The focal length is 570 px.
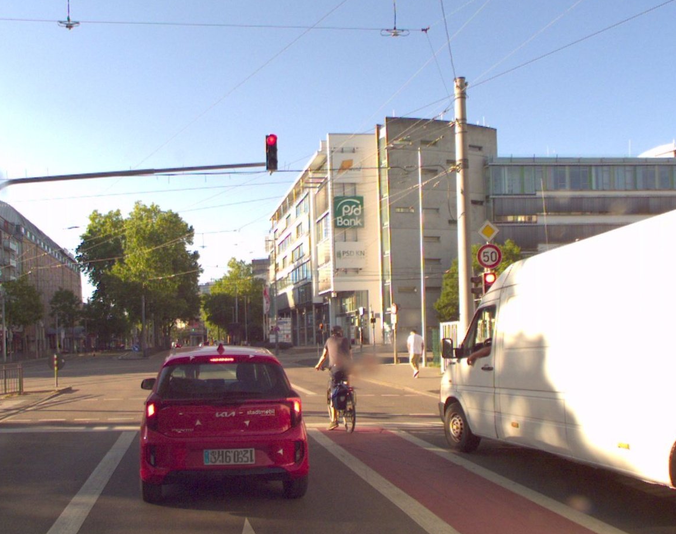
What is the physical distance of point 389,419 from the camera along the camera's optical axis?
430 inches

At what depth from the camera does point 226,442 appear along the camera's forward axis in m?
4.92

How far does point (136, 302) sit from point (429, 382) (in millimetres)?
48444

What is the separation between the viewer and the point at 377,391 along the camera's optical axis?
17027 millimetres

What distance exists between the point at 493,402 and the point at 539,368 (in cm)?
101

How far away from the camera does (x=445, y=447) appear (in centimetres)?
831

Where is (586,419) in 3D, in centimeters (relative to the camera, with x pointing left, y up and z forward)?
(-221, -141, 563)

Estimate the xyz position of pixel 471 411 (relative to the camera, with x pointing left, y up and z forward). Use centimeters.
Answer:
(-168, -187, 775)

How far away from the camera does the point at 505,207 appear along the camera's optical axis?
70471 millimetres

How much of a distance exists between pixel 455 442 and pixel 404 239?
189 ft

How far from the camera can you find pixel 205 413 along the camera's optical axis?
16.2ft

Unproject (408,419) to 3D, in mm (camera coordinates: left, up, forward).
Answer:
(-1285, -2877, 10995)

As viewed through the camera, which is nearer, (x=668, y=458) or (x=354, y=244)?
(x=668, y=458)

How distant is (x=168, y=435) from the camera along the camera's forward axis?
4.79 meters

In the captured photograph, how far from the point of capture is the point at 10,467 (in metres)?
6.16

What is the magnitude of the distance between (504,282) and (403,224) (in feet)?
192

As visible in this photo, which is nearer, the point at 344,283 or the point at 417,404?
the point at 417,404

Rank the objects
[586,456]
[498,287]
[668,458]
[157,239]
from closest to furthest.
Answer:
[668,458] < [586,456] < [498,287] < [157,239]

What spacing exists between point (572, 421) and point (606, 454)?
47cm

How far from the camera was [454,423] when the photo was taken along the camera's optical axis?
8341mm

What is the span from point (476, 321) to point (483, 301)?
0.41 metres

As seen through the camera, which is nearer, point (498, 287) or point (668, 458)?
point (668, 458)

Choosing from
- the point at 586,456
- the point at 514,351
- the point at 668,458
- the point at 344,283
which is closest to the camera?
the point at 668,458
